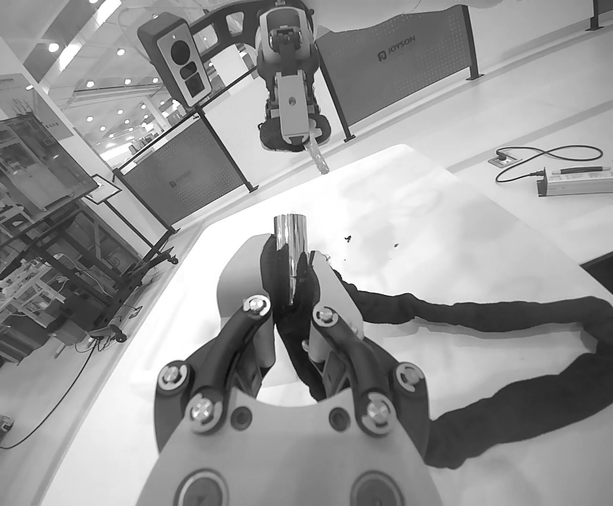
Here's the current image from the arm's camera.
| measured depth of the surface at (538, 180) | 39 inches |
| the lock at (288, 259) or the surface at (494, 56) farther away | The surface at (494, 56) |
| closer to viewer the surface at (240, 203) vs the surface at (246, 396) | The surface at (246, 396) |
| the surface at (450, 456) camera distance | 5 inches |
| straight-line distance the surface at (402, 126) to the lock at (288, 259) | 111 inches |
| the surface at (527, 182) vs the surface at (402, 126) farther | The surface at (402, 126) |
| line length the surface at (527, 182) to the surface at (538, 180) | 2 inches |
